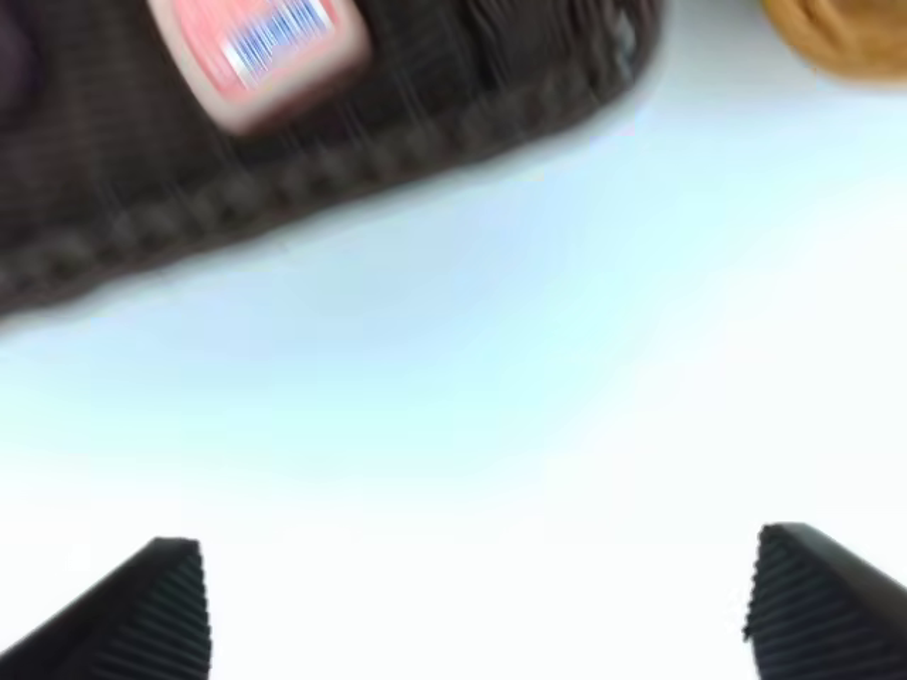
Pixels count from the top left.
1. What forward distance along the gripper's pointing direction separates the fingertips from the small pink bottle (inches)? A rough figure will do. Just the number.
6
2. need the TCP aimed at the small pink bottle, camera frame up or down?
up
